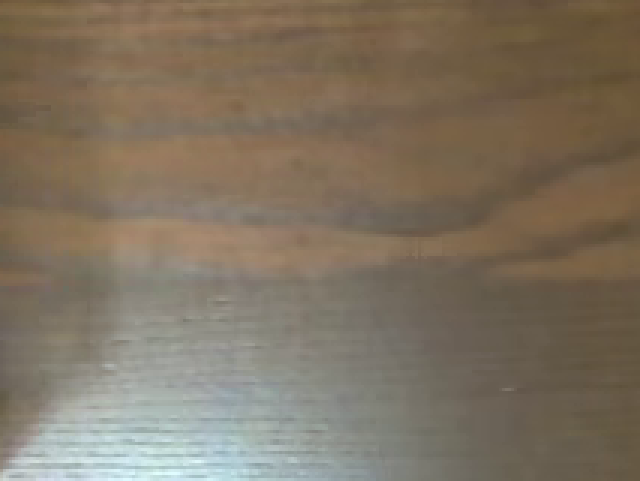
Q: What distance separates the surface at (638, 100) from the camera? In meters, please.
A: In this image, the depth of the surface at (638, 100) is roughly 0.298 m.
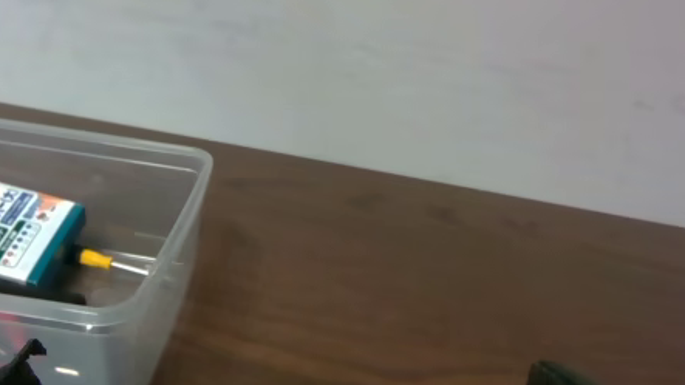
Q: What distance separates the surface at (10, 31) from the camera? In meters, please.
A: In this image, the depth of the surface at (10, 31) is roughly 0.570 m.
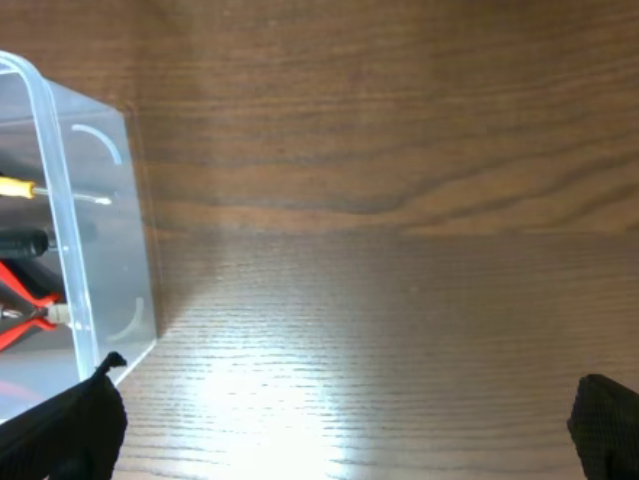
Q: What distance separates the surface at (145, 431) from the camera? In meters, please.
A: In this image, the depth of the surface at (145, 431) is roughly 0.340 m.
